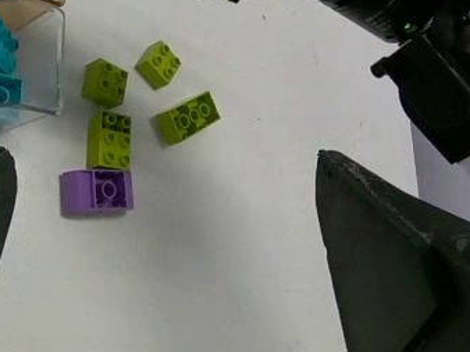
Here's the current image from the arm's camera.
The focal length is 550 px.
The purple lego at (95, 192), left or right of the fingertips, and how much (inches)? Left: 2.5 inches
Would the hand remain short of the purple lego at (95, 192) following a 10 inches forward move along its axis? No
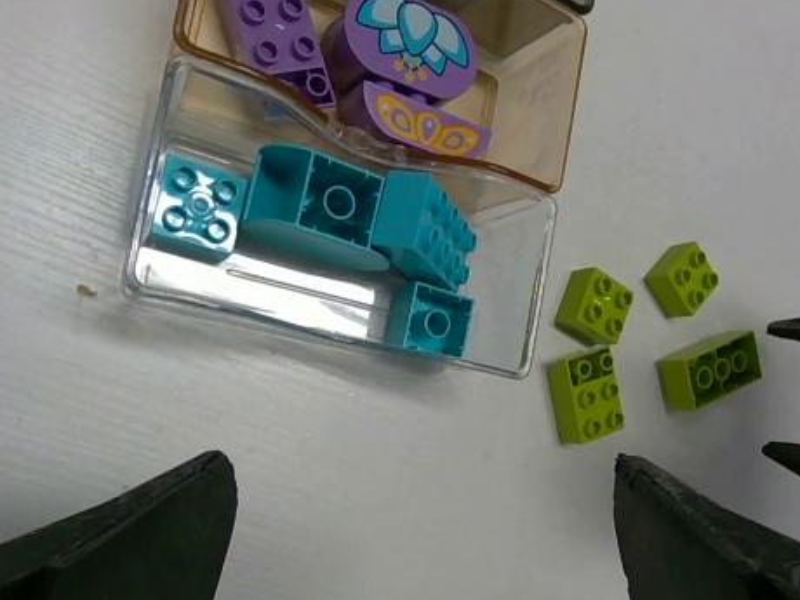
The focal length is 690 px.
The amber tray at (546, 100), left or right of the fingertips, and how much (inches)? Right: 2.0 inches
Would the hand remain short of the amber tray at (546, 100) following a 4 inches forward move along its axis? Yes
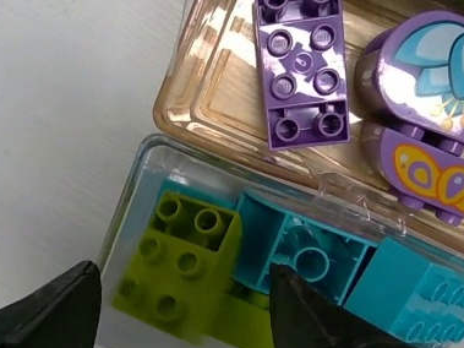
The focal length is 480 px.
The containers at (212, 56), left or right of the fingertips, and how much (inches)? Right: 0.4 inches
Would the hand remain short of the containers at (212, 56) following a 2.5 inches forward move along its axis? Yes
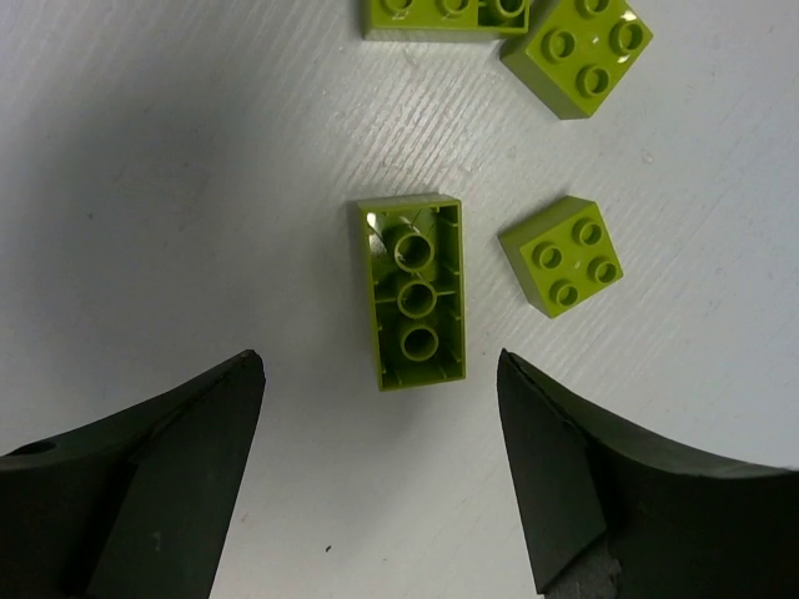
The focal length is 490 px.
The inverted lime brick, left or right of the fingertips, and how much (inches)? Right: 0.4 inches
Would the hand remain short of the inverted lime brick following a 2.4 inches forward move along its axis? No
